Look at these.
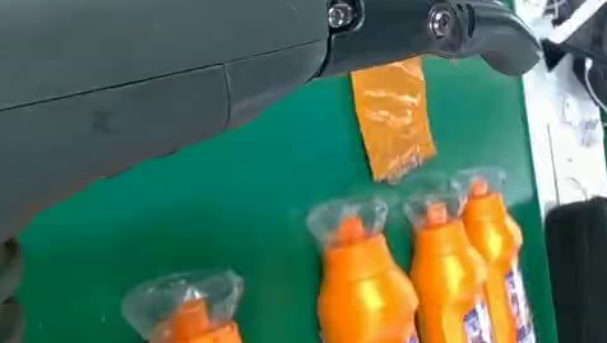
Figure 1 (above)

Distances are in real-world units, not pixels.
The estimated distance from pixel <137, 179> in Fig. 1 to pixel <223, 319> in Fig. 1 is 9 centimeters.
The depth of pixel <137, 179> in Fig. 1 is 32 centimeters.
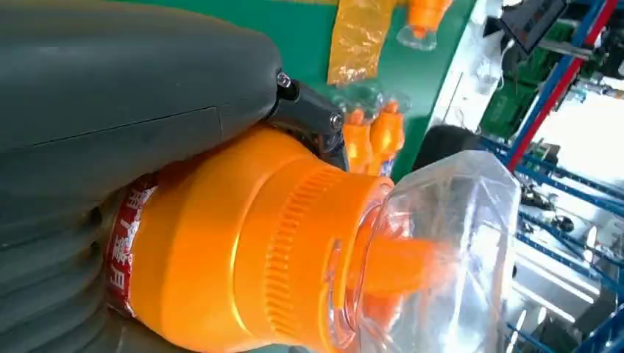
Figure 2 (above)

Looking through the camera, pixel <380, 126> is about 50 centimeters away.
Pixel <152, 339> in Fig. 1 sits 30 centimeters from the camera.
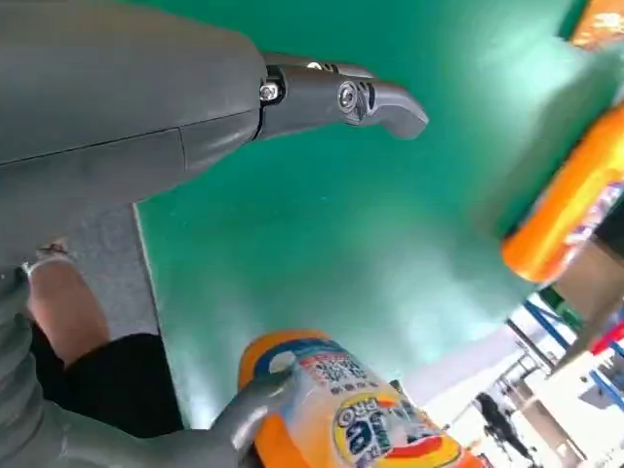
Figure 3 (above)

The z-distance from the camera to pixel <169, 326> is 35 centimeters.
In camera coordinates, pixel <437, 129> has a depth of 32 centimeters.
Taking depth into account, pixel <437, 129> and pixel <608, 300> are 66 centimeters apart.
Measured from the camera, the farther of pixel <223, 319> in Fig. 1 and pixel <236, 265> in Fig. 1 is pixel <236, 265> in Fig. 1.
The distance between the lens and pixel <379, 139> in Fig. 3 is 30 centimeters.
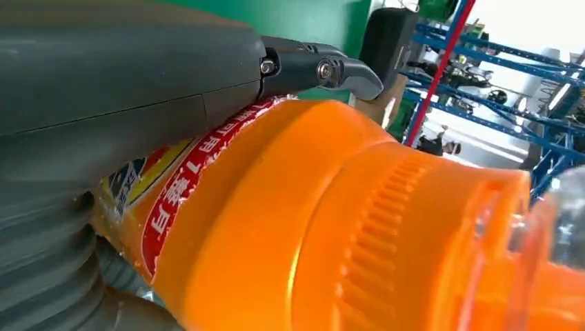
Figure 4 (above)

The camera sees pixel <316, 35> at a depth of 59 centimeters.
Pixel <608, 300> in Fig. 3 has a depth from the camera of 76 centimeters.
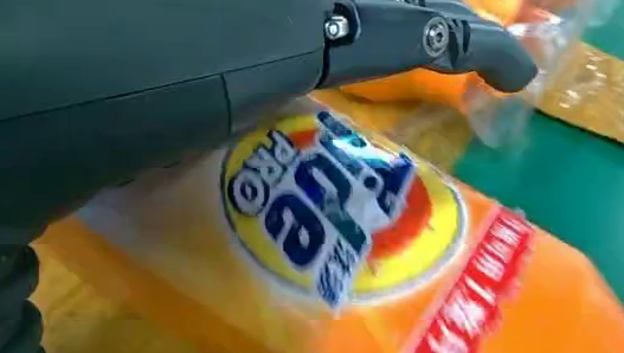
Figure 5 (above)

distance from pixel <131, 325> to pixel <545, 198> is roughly 17 centimeters
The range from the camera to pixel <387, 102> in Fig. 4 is 89 centimeters.
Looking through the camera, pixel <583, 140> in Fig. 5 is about 24 centimeters away.
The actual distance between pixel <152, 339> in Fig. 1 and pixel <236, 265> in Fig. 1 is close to 8 centimeters.
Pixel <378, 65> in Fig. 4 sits 82 centimeters from the camera.
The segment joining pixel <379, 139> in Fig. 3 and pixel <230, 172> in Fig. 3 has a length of 11 centimeters.
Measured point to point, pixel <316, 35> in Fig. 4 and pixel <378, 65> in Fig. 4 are 30 centimeters apart.
